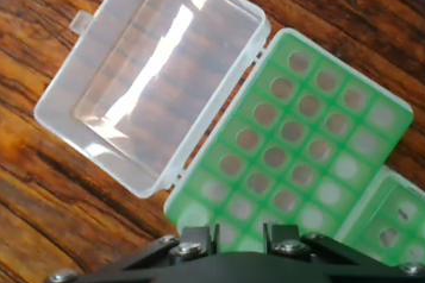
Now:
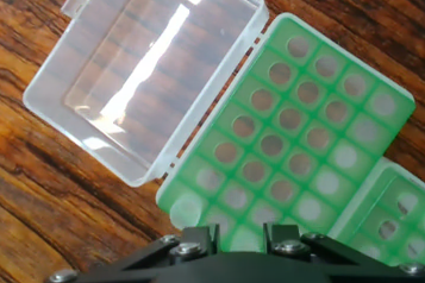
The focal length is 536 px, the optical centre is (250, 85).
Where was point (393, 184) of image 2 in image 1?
[393, 194]
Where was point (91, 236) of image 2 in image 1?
[101, 240]
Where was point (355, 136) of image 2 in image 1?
[355, 147]
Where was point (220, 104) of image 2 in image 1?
[225, 117]
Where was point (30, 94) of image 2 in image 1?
[41, 108]
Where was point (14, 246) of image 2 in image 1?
[27, 251]
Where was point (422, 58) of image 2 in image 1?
[422, 63]
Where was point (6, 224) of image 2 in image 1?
[18, 230]
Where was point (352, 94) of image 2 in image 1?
[352, 107]
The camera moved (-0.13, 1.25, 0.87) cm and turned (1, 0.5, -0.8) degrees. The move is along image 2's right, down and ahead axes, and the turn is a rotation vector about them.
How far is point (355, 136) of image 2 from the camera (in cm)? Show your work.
In image 1: (355, 147)
Lens distortion: small
With the camera's turn undone = (355, 147) rotated by (-1, -0.5, 0.8) degrees = (349, 158)
Disparity in y = 158 - 136 = 22 px
Pixels from centre = 158 - 85 = 73 px
Depth = (focal length · move down - pixels from centre · move ahead) / disparity = (536 · 1.25 - 73 · 0.87) / 22 = (670 - 63.51) / 22 = 606.49 / 22 = 27.6 cm
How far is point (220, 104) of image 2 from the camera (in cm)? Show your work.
In image 1: (225, 117)
Lens distortion: small
With the camera's turn undone = (225, 117) rotated by (-1, -0.5, 0.8) degrees = (220, 126)
Disparity in y = 126 - 104 = 22 px
Pixels from centre = 126 - 85 = 41 px
Depth = (focal length · move down - pixels from centre · move ahead) / disparity = (536 · 1.25 - 41 · 0.87) / 22 = (670 - 35.67) / 22 = 634.33 / 22 = 28.8 cm
